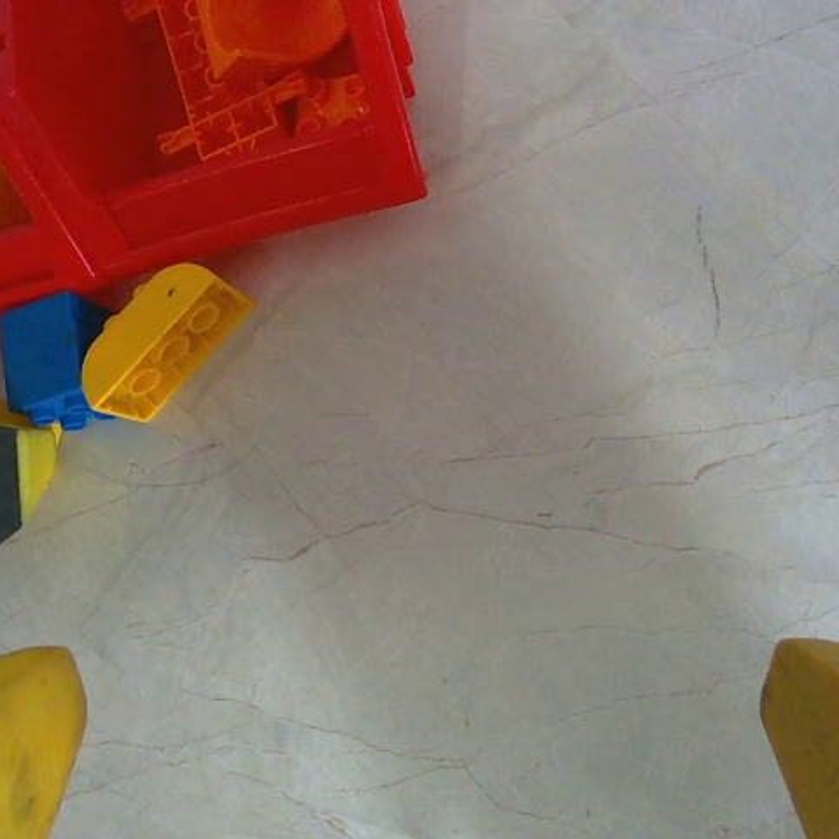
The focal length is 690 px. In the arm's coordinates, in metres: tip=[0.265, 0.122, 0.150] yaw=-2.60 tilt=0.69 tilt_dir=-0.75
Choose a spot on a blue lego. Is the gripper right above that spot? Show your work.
Blue lego: pixel (51, 333)
Spot straight below the gripper: (515, 610)
Offset right in the image ≈ -0.160 m
Offset up in the image ≈ 0.099 m
Image right, in the arm's axes = (cos(yaw), sin(yaw)) = (cos(-2.60), sin(-2.60)) = (-0.857, -0.516)
Image up, in the arm's axes = (-sin(yaw), cos(yaw)) = (0.516, -0.857)
Move = offset right · image right + offset up · image up = -0.160 · (-0.857, -0.516) + 0.099 · (0.516, -0.857) = (0.188, -0.002) m
New position = tip + move = (0.265, 0.122) + (0.188, -0.002) = (0.453, 0.120) m
Length of the move = √(0.188² + (-0.002)²) = 0.188 m
Lined up (within 0.02 m)? 0.188 ≥ 0.02, so no
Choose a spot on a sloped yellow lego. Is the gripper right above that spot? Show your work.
Sloped yellow lego: pixel (179, 316)
Spot straight below the gripper: (515, 610)
Offset right in the image ≈ -0.107 m
Offset up in the image ≈ 0.101 m
Image right, in the arm's axes = (cos(yaw), sin(yaw)) = (cos(-2.60), sin(-2.60)) = (-0.857, -0.516)
Image up, in the arm's axes = (-sin(yaw), cos(yaw)) = (0.516, -0.857)
Move = offset right · image right + offset up · image up = -0.107 · (-0.857, -0.516) + 0.101 · (0.516, -0.857) = (0.144, -0.031) m
New position = tip + move = (0.265, 0.122) + (0.144, -0.031) = (0.409, 0.091) m
Length of the move = √(0.144² + (-0.031)²) = 0.147 m
Lined up (within 0.02 m)? 0.147 ≥ 0.02, so no
